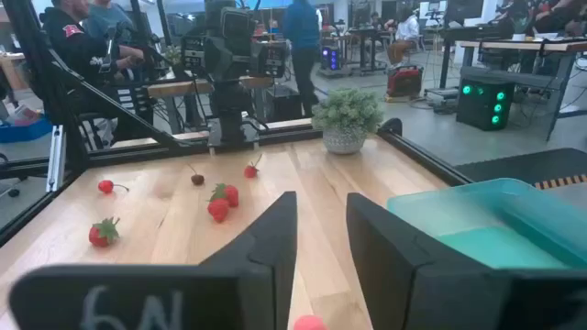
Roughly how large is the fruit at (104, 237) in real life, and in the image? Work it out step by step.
Real size ≈ 3.7 cm
Edge pixels: (104, 220), (104, 247)
Size in pixels = 247 - 220 = 27 px
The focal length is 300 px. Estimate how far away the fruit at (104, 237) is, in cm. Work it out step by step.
Depth = focal length * real size / size in pixels = 300 * 3.7 / 27 = 41.1 cm
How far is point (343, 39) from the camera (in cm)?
518.7
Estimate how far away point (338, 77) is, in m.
5.436
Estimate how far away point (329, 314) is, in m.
0.294
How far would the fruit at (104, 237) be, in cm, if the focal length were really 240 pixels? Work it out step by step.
Depth = focal length * real size / size in pixels = 240 * 3.7 / 27 = 32.9 cm
